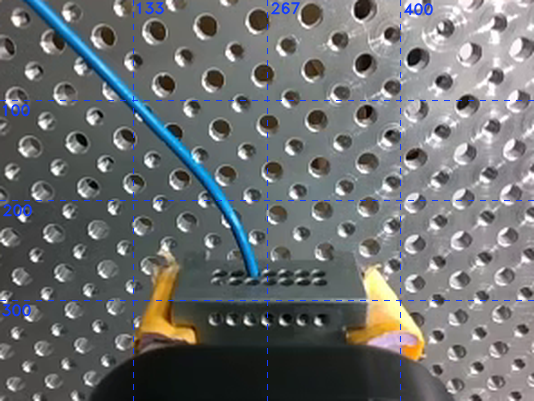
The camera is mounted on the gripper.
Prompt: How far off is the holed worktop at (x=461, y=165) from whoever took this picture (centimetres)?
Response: 23.0

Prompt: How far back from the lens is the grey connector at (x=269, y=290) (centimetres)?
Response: 11.5

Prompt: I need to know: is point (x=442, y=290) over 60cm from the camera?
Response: nope

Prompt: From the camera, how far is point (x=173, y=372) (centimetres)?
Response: 7.8

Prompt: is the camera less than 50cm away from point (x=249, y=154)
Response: yep

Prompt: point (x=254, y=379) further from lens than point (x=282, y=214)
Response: nope

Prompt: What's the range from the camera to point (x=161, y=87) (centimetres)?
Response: 22.3

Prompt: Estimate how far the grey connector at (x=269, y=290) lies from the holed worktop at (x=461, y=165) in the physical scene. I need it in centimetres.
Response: 14.4

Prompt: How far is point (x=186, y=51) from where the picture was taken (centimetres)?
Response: 21.8

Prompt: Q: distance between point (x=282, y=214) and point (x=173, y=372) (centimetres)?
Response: 16.6

